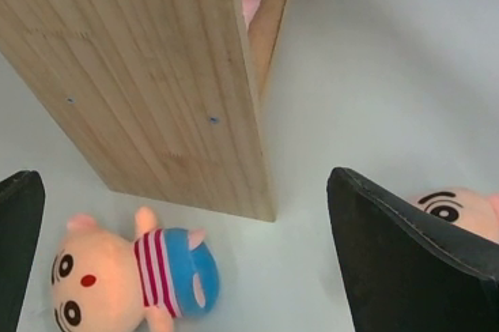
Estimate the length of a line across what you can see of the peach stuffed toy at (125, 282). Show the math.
True size: about 15.9 cm
Opposite edges: (52, 291), (217, 272)
Size in the image = sqrt((217 - 52)^2 + (291 - 272)^2) = 166 px
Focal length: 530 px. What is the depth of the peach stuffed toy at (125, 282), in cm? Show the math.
Distance = focal length * true size / size in the image = 530 * 15.9 / 166 = 50.8 cm
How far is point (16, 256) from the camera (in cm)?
12.7
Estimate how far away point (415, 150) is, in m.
0.583
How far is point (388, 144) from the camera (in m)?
0.594
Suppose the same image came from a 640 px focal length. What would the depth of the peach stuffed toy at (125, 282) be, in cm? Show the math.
Distance = focal length * true size / size in the image = 640 * 15.9 / 166 = 61.3 cm
